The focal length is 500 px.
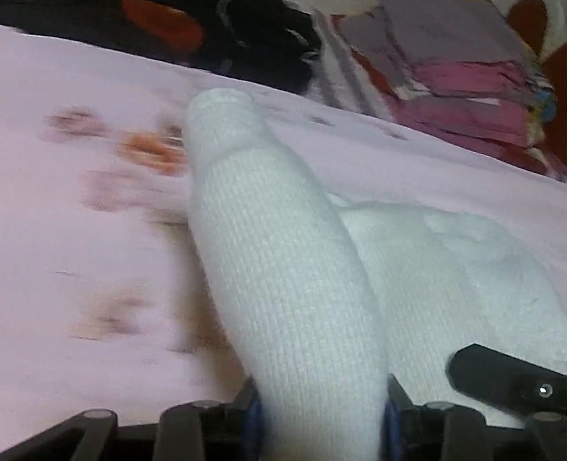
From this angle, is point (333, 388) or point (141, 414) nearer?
point (333, 388)

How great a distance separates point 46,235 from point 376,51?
145.8cm

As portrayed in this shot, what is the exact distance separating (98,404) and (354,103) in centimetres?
114.4

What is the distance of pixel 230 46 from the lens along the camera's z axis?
1.116 metres

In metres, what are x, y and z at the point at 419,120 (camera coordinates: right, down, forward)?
(0.375, -0.312, 1.329)

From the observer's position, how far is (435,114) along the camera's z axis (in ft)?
4.423

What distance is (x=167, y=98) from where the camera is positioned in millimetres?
429

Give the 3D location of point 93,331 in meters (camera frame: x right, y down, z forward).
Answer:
(-0.105, 0.053, 0.253)

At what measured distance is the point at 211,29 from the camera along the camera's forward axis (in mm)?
1108

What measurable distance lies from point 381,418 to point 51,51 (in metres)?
0.451

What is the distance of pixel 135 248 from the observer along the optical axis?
30.4cm

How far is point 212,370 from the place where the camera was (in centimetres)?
26.4

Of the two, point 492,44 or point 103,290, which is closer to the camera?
point 103,290

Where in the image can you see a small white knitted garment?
(284, 267)

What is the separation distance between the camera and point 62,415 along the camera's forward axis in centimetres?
21.3

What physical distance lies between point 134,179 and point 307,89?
911 mm

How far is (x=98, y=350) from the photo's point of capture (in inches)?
9.70

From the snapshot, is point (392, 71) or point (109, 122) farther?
point (392, 71)
